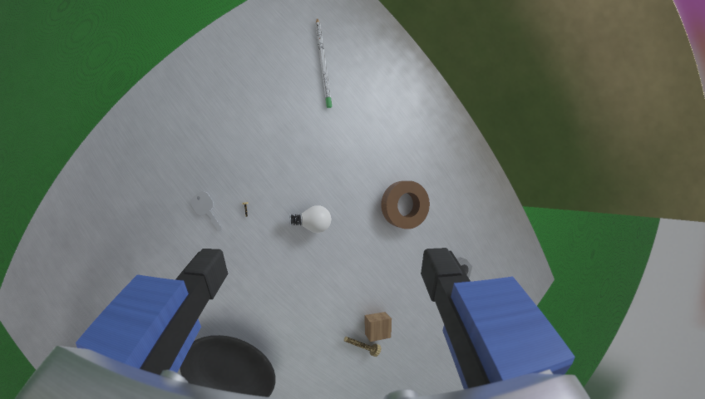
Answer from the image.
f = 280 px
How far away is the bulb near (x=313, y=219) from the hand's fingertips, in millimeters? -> approximately 211mm
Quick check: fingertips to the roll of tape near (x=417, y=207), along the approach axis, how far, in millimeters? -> approximately 248mm
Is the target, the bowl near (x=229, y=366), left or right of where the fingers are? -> left
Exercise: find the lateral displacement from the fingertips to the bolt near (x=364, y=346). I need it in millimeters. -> 32mm right
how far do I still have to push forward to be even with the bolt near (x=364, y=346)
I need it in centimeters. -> approximately 17.5cm
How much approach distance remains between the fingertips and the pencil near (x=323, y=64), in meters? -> approximately 0.280m
